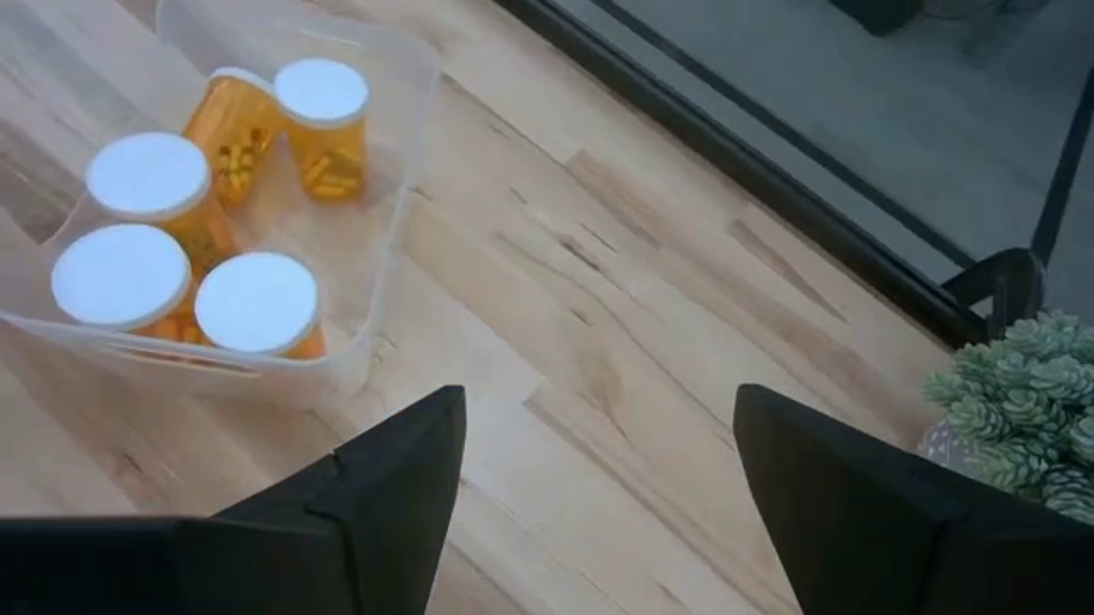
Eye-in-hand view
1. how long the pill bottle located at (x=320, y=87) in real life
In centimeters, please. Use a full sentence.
End to end, the pill bottle located at (x=320, y=87) spans about 7.8 cm.
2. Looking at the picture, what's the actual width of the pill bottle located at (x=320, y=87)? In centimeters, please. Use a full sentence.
The real-world width of the pill bottle located at (x=320, y=87) is close to 3.9 cm.
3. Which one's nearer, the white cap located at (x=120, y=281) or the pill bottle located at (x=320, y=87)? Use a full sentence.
Between the white cap located at (x=120, y=281) and the pill bottle located at (x=320, y=87), the lens is nearest to the white cap.
